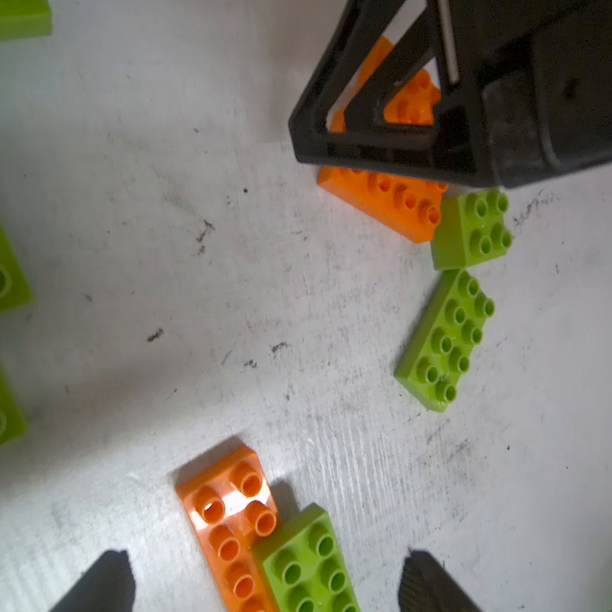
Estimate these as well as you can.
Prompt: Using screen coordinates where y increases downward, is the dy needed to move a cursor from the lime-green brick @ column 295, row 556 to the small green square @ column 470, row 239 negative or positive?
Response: Negative.

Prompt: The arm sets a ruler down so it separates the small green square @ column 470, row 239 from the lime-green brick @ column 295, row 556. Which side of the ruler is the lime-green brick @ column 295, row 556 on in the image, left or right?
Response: Left.

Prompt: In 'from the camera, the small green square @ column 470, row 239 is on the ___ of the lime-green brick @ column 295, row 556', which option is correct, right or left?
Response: Right.

